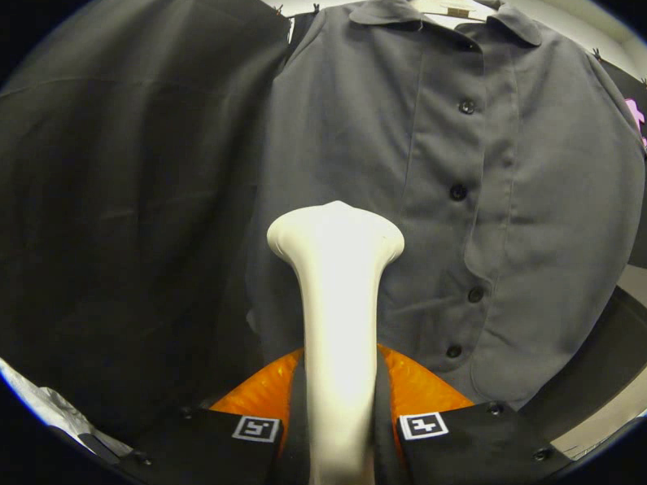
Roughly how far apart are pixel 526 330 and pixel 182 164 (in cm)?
83.5

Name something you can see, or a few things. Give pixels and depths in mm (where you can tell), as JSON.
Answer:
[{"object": "steamer", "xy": [335, 328], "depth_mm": 119}, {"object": "shirt", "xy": [457, 198], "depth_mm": 221}, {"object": "hanger", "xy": [449, 2]}]

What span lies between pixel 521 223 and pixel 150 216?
749 mm

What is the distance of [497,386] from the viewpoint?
0.724ft

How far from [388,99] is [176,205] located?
0.65 m

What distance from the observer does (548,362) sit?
0.651 feet

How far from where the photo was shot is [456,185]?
0.719 ft

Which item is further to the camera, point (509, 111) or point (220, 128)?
point (220, 128)

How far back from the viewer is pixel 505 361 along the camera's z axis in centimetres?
22.2

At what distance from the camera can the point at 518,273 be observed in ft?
0.70

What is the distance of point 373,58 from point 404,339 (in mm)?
358

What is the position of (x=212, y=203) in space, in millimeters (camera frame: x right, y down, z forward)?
(-352, -138, 786)

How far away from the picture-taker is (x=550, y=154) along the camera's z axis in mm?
178

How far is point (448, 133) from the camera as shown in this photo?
0.705 ft

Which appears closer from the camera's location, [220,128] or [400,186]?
[400,186]

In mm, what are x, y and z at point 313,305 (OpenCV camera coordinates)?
(-5, 36, 130)

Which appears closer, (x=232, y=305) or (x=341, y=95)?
(x=341, y=95)

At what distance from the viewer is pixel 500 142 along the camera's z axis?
19.6cm
